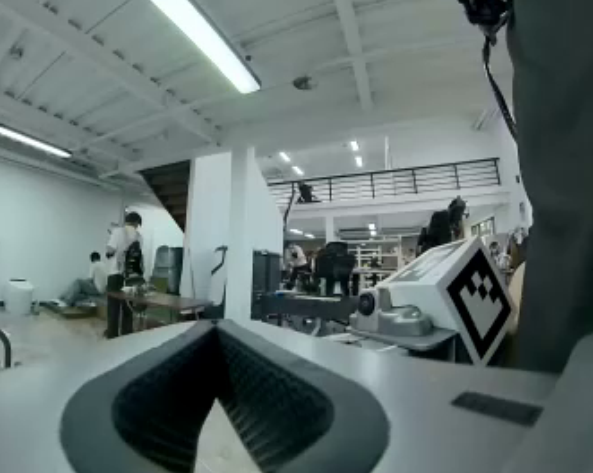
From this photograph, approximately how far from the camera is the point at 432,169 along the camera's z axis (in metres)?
7.921

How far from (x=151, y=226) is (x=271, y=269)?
3188 millimetres

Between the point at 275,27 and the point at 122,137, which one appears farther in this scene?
the point at 122,137

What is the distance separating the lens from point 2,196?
272.8cm

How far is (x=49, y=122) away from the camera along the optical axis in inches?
94.08

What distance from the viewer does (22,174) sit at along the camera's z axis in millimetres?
3025

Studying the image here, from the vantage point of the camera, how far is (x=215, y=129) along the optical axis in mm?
3338

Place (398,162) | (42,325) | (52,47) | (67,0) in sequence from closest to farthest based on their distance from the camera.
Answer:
(67,0) < (52,47) < (42,325) < (398,162)

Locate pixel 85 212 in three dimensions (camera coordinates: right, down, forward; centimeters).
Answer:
(-421.6, -36.6, 436.1)

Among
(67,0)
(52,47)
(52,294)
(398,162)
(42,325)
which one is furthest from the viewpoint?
(398,162)

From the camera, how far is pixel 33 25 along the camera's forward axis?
3.153 ft

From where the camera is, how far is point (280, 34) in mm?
1859

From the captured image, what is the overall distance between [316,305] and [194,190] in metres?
2.445

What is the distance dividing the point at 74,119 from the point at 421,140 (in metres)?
7.619

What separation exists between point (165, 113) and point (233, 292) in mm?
2247

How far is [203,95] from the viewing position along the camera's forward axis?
8.505ft

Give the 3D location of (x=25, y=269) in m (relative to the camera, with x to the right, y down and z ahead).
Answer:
(-4.552, 0.814, 3.223)

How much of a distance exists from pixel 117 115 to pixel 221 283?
2.787 m

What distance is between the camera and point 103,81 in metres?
2.035

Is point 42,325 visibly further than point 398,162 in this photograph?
No

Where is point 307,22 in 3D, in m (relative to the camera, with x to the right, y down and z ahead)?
(0.186, -1.630, 1.757)

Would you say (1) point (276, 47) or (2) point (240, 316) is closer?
(1) point (276, 47)

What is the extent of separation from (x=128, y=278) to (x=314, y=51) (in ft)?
10.603
